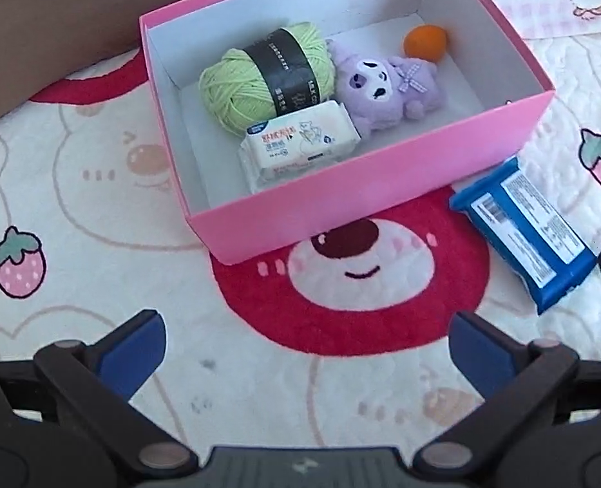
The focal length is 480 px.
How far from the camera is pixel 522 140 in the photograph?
37.0 centimetres

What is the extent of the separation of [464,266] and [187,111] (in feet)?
0.967

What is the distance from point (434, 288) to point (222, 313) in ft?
0.554

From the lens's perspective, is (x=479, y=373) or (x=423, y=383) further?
(x=423, y=383)

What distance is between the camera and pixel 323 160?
373mm

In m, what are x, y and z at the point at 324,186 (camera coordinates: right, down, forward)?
(0.016, -0.038, 0.316)

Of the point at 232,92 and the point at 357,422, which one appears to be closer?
the point at 357,422

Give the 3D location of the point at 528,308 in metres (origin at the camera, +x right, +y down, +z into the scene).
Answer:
(0.184, 0.055, 0.356)

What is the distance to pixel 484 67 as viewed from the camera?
1.305 feet

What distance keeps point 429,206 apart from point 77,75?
15.86 inches

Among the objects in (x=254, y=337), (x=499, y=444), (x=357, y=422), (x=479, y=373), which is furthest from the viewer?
(x=254, y=337)

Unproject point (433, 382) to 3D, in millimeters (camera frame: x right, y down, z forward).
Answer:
(99, 105, 342)

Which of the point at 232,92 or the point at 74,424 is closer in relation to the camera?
the point at 74,424

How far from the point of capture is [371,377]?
34.7 cm

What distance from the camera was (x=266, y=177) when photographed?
37.2 cm

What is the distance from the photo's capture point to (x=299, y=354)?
0.359 metres

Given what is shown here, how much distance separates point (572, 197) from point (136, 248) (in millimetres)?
393

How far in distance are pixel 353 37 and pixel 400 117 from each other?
0.121 m

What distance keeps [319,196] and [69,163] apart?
0.273m

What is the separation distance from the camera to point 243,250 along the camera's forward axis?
370 millimetres

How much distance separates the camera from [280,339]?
14.34 inches

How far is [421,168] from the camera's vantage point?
1.140 ft

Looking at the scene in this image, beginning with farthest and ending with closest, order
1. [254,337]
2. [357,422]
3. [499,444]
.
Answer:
[254,337]
[357,422]
[499,444]
